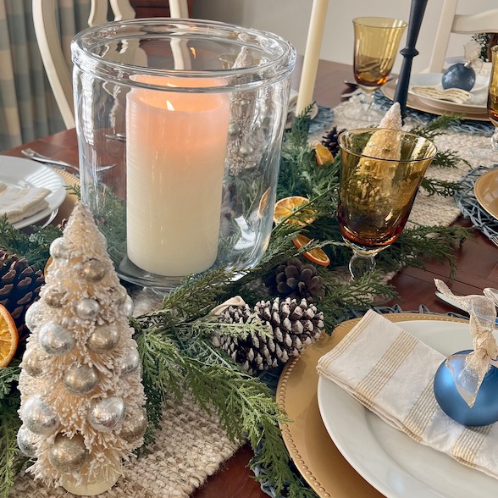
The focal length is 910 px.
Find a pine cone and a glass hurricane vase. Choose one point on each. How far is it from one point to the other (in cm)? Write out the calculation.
Pine cone: at (282, 339), depth: about 76.4 cm
Glass hurricane vase: at (181, 142), depth: about 79.1 cm
Difference in the image plane: about 18.9 cm
Depth difference = 79.1 - 76.4 = 2.7 cm
Straight-line distance = sqrt(difference in the image plane^2 + depth difference^2) = sqrt(18.9^2 + 2.7^2) = 19.1 cm
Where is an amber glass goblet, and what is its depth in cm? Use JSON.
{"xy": [378, 189], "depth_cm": 86.7}
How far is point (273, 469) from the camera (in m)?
0.687
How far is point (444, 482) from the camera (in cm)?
68.4
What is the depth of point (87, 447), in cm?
65.4
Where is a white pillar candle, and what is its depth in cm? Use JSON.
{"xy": [174, 176], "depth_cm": 80.0}
